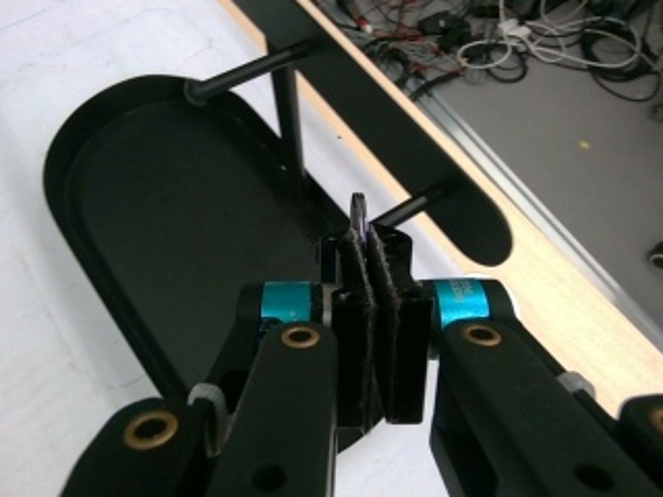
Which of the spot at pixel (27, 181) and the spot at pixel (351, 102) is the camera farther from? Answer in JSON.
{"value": "spot at pixel (27, 181)"}

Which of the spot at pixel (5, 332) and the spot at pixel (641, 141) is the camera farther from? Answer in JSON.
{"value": "spot at pixel (641, 141)"}

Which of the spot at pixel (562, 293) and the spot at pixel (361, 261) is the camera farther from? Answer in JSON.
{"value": "spot at pixel (562, 293)"}

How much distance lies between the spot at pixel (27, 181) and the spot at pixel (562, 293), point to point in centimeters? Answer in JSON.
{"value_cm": 40.5}

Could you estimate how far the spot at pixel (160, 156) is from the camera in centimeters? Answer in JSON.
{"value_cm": 33.6}

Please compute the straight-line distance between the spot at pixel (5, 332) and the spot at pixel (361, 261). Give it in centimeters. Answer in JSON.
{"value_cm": 28.5}

